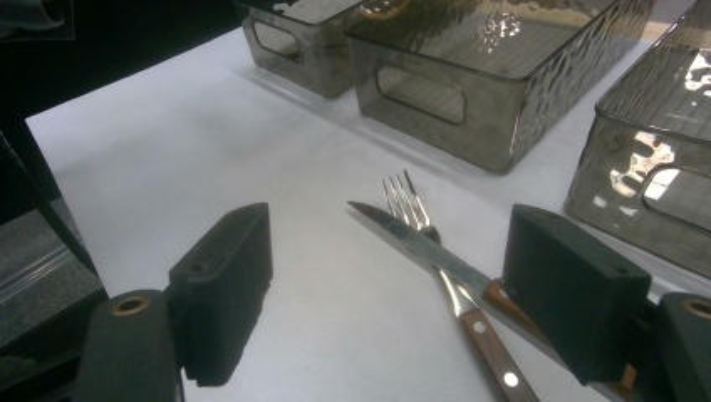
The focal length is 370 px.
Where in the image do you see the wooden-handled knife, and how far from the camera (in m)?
(436, 255), 0.218 m

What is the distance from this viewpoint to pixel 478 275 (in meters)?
0.205

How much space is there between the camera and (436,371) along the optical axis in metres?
0.179

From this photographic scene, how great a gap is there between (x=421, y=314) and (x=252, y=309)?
0.453 feet

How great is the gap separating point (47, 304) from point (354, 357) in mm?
1260

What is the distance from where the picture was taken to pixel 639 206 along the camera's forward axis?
189 millimetres

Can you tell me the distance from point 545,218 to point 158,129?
391 mm

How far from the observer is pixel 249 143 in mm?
338

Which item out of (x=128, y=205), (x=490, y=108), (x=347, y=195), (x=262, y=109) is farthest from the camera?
(x=262, y=109)

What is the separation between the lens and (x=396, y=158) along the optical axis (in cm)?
29.3

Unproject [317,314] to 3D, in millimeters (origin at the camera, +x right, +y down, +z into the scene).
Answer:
(-21, 65, 209)

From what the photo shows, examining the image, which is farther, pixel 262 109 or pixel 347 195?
pixel 262 109

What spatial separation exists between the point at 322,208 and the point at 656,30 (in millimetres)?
394

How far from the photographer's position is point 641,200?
0.187m

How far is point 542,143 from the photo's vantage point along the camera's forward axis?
0.279 meters

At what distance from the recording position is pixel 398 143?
0.306 m

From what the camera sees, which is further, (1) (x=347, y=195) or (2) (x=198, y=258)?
(1) (x=347, y=195)

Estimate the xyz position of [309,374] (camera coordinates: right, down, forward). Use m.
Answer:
(-0.023, 0.089, 0.187)
